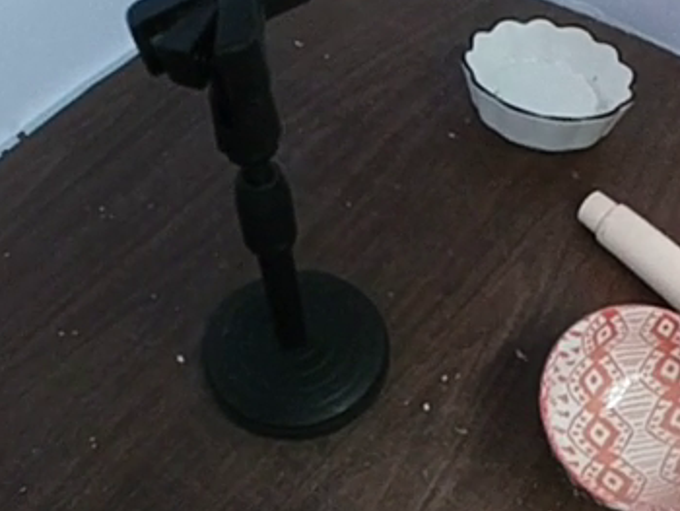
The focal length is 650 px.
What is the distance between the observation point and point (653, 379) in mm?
339

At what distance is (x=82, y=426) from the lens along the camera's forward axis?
0.365m

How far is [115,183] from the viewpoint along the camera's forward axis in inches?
19.37

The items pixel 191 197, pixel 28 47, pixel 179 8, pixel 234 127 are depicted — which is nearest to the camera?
pixel 179 8

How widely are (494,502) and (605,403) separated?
0.085m

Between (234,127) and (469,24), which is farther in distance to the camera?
(469,24)

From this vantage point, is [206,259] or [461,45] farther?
[461,45]

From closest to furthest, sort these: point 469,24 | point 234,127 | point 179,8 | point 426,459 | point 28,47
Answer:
point 179,8
point 234,127
point 426,459
point 28,47
point 469,24

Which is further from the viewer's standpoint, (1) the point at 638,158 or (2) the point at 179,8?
(1) the point at 638,158

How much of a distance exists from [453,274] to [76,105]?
379mm

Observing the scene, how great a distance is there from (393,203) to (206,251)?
0.440 feet

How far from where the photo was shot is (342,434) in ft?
1.164

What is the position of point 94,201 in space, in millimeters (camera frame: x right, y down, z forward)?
(-190, -43, 483)

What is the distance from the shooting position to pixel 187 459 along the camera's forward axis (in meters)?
0.350

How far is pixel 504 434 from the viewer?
34.8cm

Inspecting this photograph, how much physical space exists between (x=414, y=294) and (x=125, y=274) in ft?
0.647

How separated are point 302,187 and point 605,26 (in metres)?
0.366

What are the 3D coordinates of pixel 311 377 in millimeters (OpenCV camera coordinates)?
(-16, 68, 359)

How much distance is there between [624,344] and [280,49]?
1.334 ft

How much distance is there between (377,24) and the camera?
608 millimetres

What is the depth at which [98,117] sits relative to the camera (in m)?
0.548

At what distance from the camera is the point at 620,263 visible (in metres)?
0.415

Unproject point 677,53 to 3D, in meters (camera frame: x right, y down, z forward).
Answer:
(0.361, -0.222, 0.620)
